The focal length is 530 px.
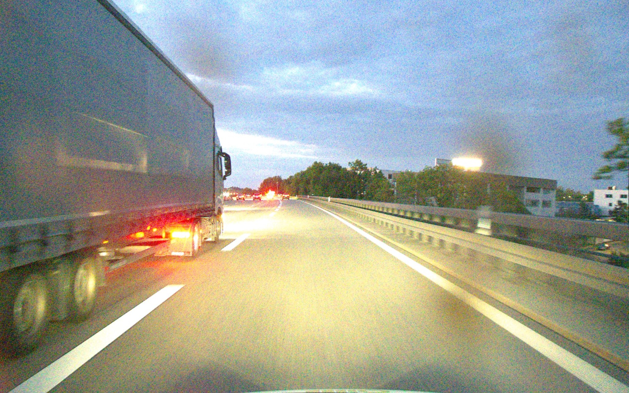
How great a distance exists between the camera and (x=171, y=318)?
6.44 metres

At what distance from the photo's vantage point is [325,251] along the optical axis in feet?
45.4

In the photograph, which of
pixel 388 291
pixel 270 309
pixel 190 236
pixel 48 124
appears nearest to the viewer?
pixel 48 124

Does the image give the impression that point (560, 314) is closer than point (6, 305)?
No

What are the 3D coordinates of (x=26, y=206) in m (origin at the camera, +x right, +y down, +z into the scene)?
(-2.69, 0.11, 4.85)

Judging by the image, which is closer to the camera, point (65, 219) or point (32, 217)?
point (32, 217)

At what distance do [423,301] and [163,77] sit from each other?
6.11 m

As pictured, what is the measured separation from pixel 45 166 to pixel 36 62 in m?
0.95

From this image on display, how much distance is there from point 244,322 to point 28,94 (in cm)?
322

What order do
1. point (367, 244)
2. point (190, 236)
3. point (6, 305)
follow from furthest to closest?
point (367, 244)
point (190, 236)
point (6, 305)

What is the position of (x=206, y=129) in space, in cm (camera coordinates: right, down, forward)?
(-310, -166, 1447)

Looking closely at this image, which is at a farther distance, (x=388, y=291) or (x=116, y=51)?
(x=388, y=291)

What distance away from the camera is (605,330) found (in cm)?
546

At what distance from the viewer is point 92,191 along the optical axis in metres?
6.43

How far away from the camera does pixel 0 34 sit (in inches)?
176

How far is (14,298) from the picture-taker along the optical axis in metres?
4.74

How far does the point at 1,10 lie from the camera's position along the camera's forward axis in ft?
14.3

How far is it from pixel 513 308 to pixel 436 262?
4.51 meters

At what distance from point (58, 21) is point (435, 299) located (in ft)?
18.9

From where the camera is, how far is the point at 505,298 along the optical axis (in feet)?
24.7

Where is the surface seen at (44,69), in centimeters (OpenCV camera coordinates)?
(-271, -116, 519)

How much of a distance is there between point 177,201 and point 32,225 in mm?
5844

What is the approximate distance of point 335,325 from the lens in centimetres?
610
